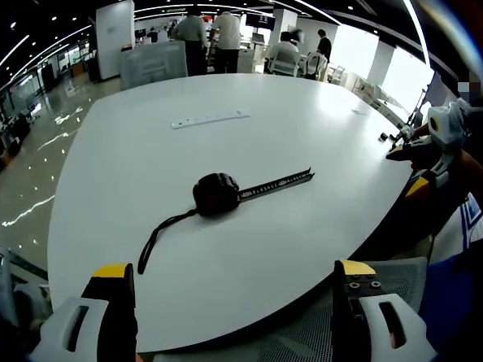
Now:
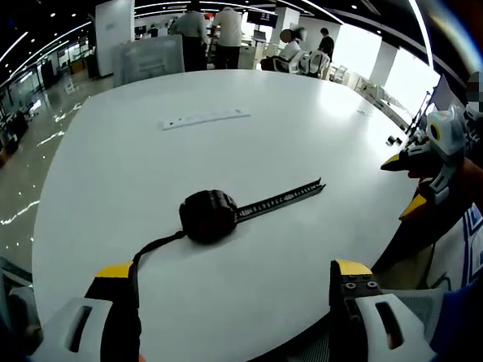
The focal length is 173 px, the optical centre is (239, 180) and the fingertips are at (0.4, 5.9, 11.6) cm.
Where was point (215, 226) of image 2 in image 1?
[222, 203]
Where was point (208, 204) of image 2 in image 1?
[217, 183]
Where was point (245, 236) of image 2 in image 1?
[247, 213]
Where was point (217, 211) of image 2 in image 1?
[225, 188]
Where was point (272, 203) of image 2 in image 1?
[268, 188]
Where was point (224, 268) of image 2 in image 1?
[229, 239]
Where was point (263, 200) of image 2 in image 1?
[261, 185]
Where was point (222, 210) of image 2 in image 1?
[228, 187]
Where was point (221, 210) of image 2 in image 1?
[227, 187]
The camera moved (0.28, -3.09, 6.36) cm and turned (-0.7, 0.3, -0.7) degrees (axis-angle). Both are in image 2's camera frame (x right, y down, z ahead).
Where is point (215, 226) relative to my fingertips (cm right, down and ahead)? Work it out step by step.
In image 1: (222, 203)
Lens distortion: small
Without the rotation = (222, 203) rotated by (0.7, -0.3, 0.7) degrees = (221, 201)
Shift in y = 201 − 226 = -25 px
Pixels from centre = 201 − 180 = 21 px
Depth = (focal length × move down − pixels from centre × move ahead) / shift = (173 × (-3.09) − 21 × 6.36) / (-25) = (-534.57 − 133.56) / (-25) = -668.13 / (-25) = 26.7 cm
Right of the camera ≈ -4.0 cm
Down from the camera ≈ 7.4 cm
From the fingertips = (right, down, depth) − fingertips = (-4.0, 7.4, 26.7) − (0.4, 5.9, 11.6) = (-4.4, 1.5, 15.1) cm
Between the fingers? no
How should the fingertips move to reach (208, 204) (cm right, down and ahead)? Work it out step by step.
In image 1: (217, 183)
Lens distortion: small
Without the rotation = (217, 183) rotated by (0.7, -0.3, 0.7) degrees = (216, 181)
Shift in y = 181 − 204 = -23 px
Pixels from centre = 181 − 180 = 1 px
Depth = (focal length × move down − pixels from centre × move ahead) / shift = (173 × (-3.09) − 1 × 6.36) / (-23) = (-534.57 − 6.36) / (-23) = -540.93 / (-23) = 23.5 cm
Right of the camera ≈ -4.3 cm
Down from the camera ≈ 3.4 cm
From the fingertips = (right, down, depth) − fingertips = (-4.3, 3.4, 23.5) − (0.4, 5.9, 11.6) = (-4.7, -2.5, 11.9) cm
Between the fingers? no
